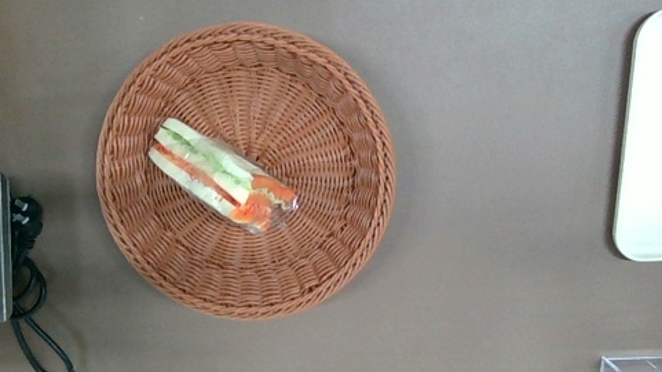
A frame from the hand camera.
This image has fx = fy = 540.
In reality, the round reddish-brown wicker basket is 28.9 cm wide.
